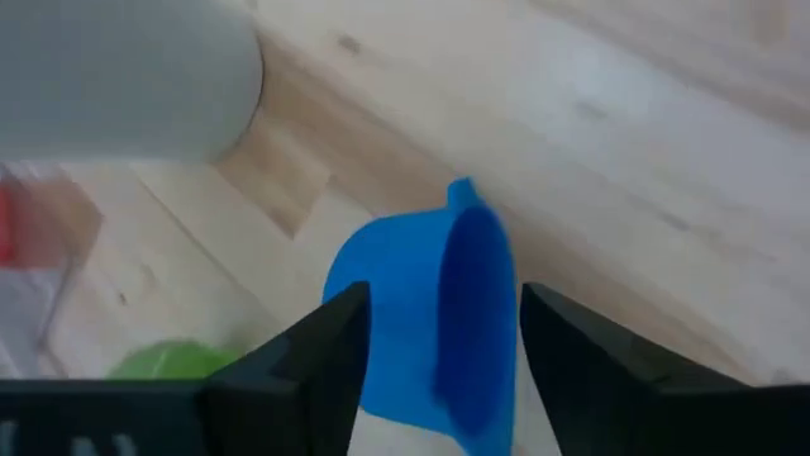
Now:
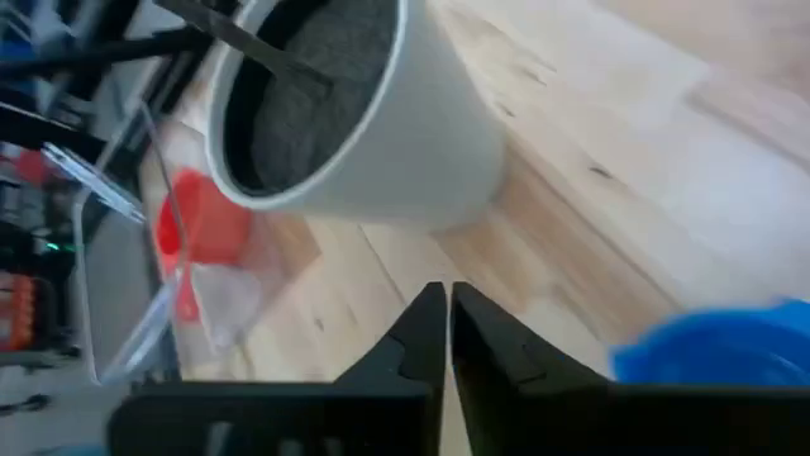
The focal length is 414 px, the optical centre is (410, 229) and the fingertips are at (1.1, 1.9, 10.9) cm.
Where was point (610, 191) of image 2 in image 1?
[360, 62]
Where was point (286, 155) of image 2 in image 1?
out of view
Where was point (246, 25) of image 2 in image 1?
out of view
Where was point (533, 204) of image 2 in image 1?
[295, 96]
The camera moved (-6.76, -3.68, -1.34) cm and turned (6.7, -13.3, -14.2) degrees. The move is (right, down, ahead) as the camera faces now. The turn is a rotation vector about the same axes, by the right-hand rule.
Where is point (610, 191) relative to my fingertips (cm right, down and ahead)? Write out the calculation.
Same point in image 1: (360, 62)
Lens distortion: small
With the camera's turn undone = (360, 62) rotated by (-6.7, 13.3, 14.2) degrees = (491, 119)
Shift in x = 491 - 610 = -119 px
Pixels from centre = 491 - 410 = 81 px
Depth = (focal length × move right - pixels from centre × move ahead) / shift = (414 × (-6.76) - 81 × (-1.34)) / (-119) = (-2798.64 - (-108.54)) / (-119) = -2690.1 / (-119) = 22.6 cm
Right of the camera = (x - centre x) × depth / focal length = (610 - 410) × 22.6 / 414 = 10.9 cm
Down from the camera = (y - centre y) × depth / focal length = (191 - 229) × 22.6 / 414 = -2.1 cm
Offset = (right, down, depth) - fingertips = (10.9, -2.1, 22.6) - (1.1, 1.9, 10.9) = (9.8, -4.0, 11.7) cm
Between the fingers? no
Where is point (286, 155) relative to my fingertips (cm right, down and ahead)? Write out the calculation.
Same point in image 1: out of view, so can't triangulate
Depth by eye ≈ 20.5 cm
Right of the camera = (x - centre x) × depth / focal length = (286 - 410) × 20.5 / 414 = -6.1 cm
Down from the camera = (y - centre y) × depth / focal length = (155 - 229) × 20.5 / 414 = -3.7 cm
Offset = (right, down, depth) - fingertips = (-6.1, -3.7, 20.5) - (1.1, 1.9, 10.9) = (-7.2, -5.6, 9.6) cm
Between the fingers? no
